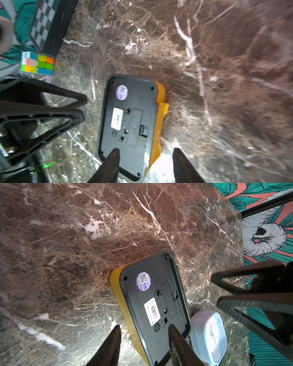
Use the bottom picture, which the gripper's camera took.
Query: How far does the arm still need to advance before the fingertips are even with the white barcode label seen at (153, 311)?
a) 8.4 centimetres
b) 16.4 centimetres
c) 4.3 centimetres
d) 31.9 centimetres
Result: c
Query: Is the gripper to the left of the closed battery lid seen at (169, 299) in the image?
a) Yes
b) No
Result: a
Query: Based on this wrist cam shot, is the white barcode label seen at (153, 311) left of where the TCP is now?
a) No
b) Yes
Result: a
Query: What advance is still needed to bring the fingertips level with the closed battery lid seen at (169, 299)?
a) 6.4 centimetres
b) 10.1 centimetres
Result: a
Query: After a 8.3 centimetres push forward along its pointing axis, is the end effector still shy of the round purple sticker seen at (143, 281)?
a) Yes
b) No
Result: b
